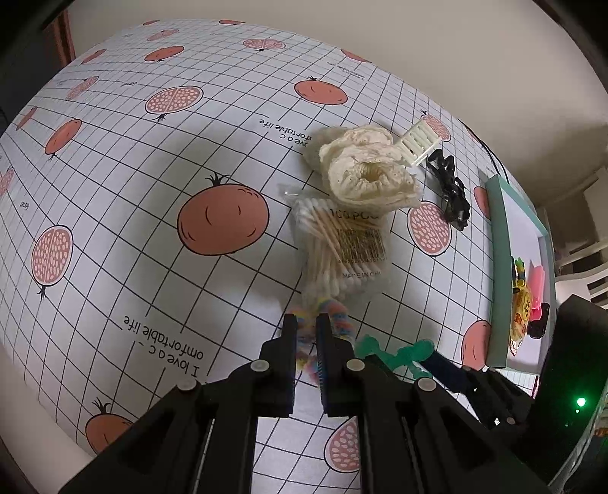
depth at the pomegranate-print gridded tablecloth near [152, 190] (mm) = 160
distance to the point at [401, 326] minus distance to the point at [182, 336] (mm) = 40
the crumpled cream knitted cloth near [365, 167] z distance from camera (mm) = 165
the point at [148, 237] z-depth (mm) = 150
